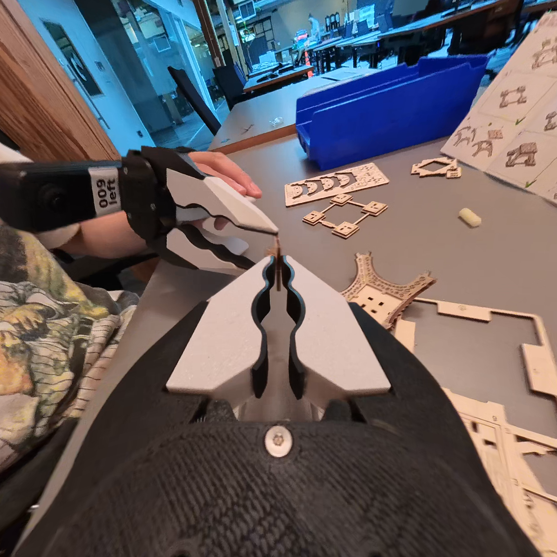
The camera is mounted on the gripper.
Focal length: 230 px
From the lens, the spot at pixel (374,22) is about 417.6 centimeters away.
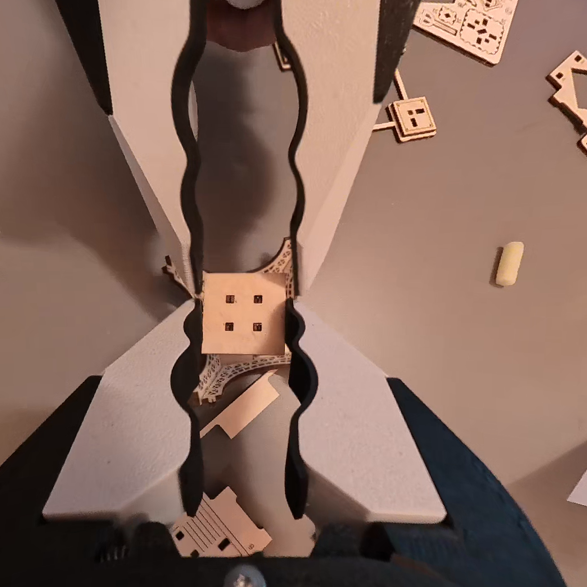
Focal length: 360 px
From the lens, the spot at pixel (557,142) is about 28.0 centimeters away.
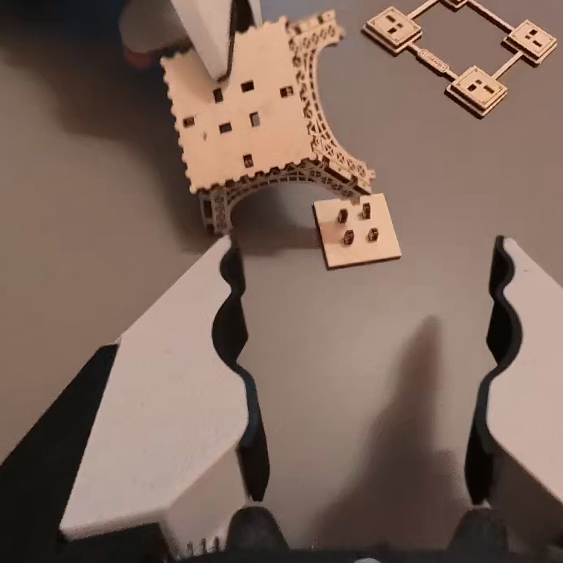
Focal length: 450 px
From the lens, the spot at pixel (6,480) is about 7.4 centimeters away.
